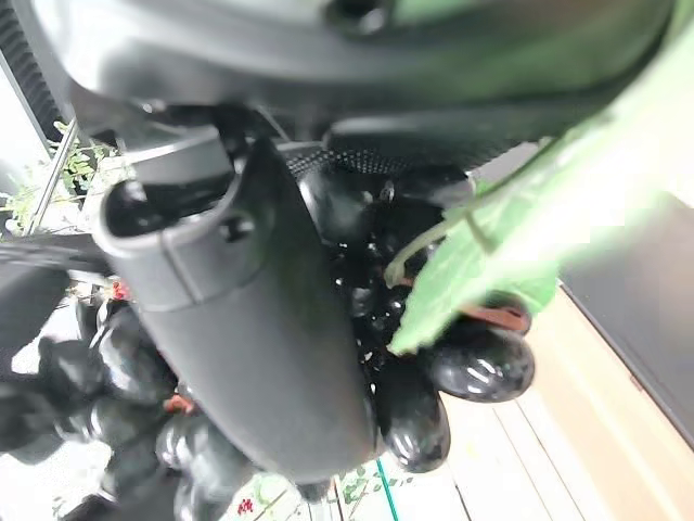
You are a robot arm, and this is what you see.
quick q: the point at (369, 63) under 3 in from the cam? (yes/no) yes
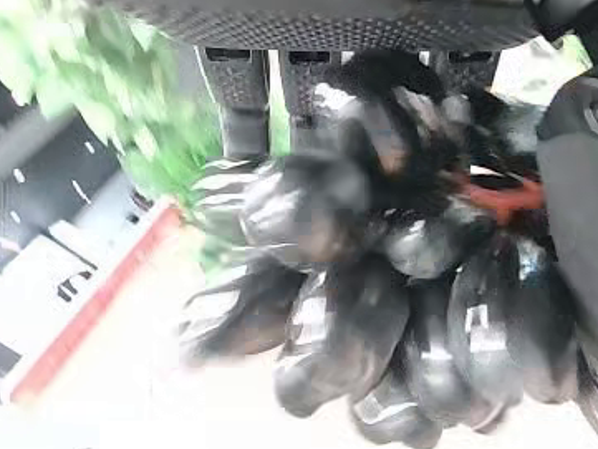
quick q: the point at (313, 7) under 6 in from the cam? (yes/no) yes
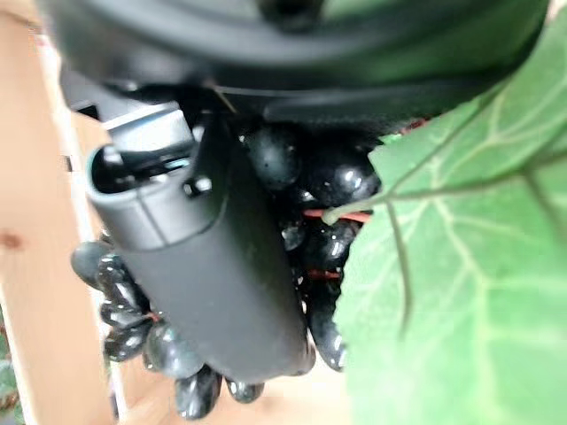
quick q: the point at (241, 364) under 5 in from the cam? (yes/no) yes
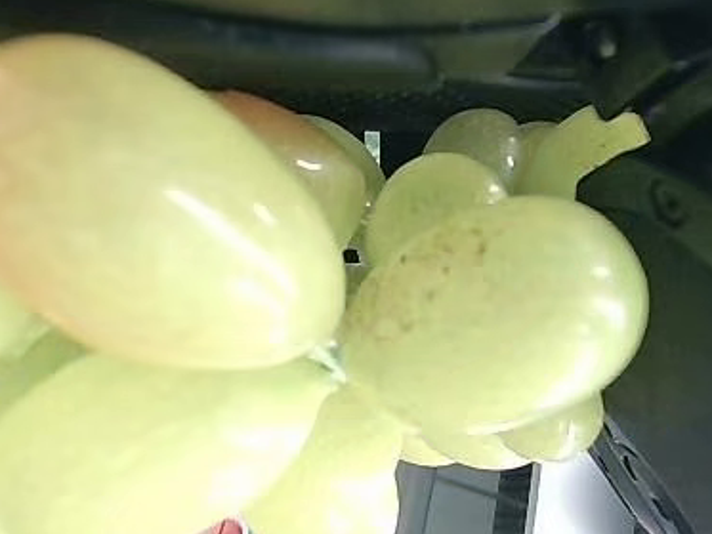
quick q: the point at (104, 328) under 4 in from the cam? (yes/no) yes
